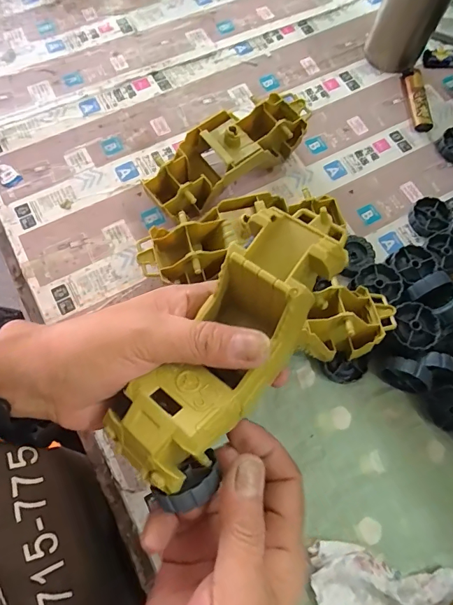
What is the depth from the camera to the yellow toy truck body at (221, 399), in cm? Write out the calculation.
Edge pixels: (319, 197), (149, 485)
Physical size across the line of sight ≈ 18.2 cm
Size in the image = sqrt((319 - 149)^2 + (485 - 197)^2) = 334 px
Focal length ≈ 400 px
Distance from the camera = focal length * physical size / size in the image = 400 * 18.2 / 334 = 21.8 cm
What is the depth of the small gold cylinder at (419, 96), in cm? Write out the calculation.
Edge pixels: (409, 70), (424, 132)
Physical size across the line of sight ≈ 7.1 cm
Size in the image = sqrt((424 - 409)^2 + (132 - 70)^2) = 64 px
Distance from the camera = focal length * physical size / size in the image = 400 * 7.1 / 64 = 44.4 cm
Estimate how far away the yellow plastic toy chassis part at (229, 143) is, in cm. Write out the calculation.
Edge pixels: (151, 199), (304, 100)
Physical size across the line of sight ≈ 17.3 cm
Size in the image = sqrt((304 - 151)^2 + (199 - 100)^2) = 182 px
Distance from the camera = focal length * physical size / size in the image = 400 * 17.3 / 182 = 38.0 cm
